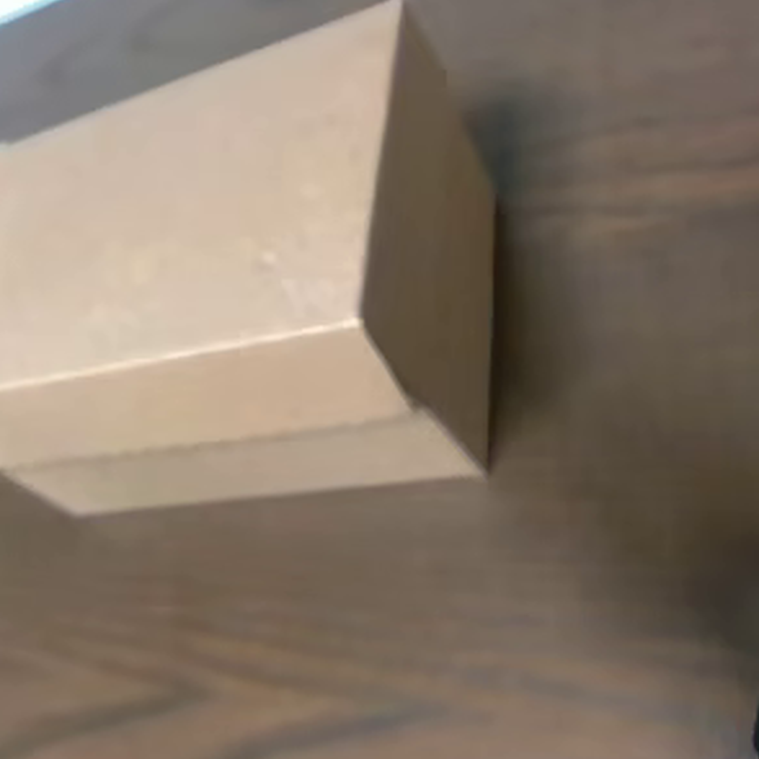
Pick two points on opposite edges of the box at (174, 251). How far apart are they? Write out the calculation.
Real size ≈ 15.2 cm
Edge pixels: (159, 90), (197, 498)
Size in the image = √((197 - 159)² + (498 - 90)²) = 410 px
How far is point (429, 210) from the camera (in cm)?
26.6
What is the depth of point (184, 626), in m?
0.32
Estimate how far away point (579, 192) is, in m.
0.33
